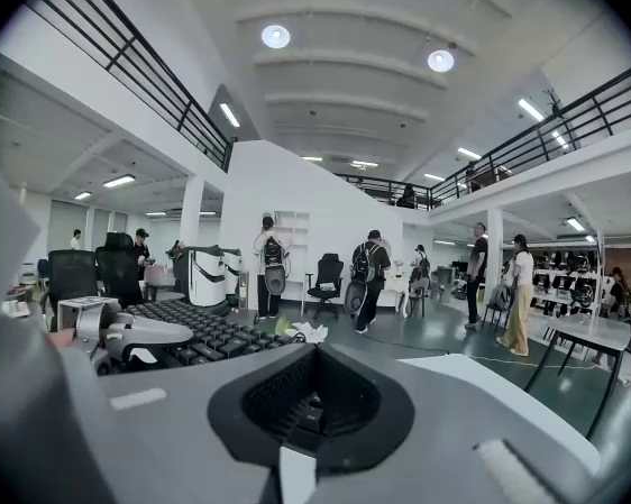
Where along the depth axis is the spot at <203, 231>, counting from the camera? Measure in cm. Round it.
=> 472
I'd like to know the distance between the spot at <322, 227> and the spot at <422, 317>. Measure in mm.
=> 2506
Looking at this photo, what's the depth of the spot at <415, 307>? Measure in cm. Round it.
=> 303
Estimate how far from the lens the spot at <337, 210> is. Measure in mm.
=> 3145
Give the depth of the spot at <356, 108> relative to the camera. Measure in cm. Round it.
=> 410
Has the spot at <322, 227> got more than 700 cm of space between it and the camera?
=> No
